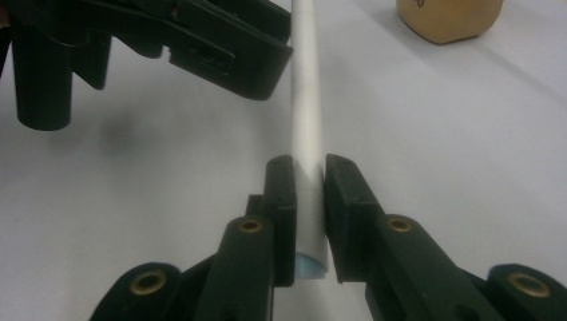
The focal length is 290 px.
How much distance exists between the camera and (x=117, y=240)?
0.153 metres

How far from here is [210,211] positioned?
160mm

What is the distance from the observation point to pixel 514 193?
0.512 feet

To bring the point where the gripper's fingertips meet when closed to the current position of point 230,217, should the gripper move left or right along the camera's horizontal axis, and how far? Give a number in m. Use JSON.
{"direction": "left", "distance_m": 0.037}

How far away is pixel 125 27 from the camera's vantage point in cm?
8.9

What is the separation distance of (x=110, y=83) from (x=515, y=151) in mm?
291

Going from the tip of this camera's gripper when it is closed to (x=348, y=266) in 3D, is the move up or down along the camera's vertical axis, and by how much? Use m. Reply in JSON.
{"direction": "down", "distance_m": 0.019}

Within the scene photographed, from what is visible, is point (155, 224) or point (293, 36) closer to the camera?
point (293, 36)

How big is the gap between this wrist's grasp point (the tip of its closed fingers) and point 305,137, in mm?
21

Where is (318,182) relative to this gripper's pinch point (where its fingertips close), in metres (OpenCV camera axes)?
(0.003, -0.001, -0.018)

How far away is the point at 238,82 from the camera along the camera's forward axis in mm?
104

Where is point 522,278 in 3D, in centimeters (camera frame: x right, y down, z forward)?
(4.8, 2.4, 5.8)

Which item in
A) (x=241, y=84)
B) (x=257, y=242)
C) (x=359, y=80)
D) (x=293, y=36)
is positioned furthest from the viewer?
(x=359, y=80)

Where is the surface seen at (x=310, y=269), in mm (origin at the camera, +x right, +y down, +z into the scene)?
(8, 31, 83)

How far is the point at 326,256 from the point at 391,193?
3.48 inches

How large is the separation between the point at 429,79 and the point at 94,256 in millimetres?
243

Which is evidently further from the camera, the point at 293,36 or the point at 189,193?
the point at 189,193

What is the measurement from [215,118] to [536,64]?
0.243 meters

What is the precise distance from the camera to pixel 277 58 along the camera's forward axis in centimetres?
10.1

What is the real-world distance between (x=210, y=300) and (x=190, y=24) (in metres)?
0.082

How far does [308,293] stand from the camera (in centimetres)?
13.2

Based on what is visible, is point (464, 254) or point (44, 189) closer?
point (464, 254)

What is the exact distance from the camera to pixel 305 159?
9.7 cm

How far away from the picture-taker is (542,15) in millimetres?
256

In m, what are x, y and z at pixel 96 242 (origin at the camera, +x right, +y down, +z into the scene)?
(-0.098, 0.043, 0.153)

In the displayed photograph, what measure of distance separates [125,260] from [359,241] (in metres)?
0.127

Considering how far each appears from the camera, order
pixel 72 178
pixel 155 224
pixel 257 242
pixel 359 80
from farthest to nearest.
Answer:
pixel 359 80, pixel 72 178, pixel 155 224, pixel 257 242
